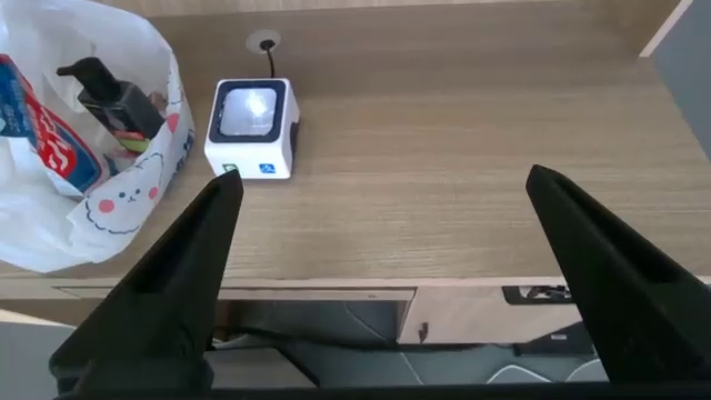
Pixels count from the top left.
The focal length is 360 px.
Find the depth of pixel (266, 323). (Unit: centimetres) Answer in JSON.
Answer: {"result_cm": 99.2}
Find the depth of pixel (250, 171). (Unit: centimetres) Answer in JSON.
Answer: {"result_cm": 43.1}
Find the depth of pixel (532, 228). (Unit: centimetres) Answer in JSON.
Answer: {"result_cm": 39.4}
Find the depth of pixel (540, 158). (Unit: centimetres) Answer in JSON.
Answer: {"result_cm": 43.2}
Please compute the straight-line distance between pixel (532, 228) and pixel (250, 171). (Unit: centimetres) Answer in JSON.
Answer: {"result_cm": 32.6}
